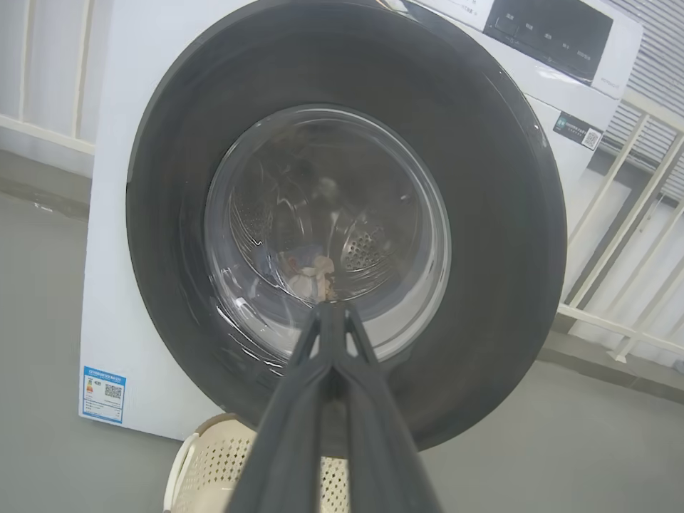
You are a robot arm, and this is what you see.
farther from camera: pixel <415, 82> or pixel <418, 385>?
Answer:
pixel <418, 385>
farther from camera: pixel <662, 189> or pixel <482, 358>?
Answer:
pixel <662, 189>
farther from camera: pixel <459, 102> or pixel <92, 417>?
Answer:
pixel <92, 417>
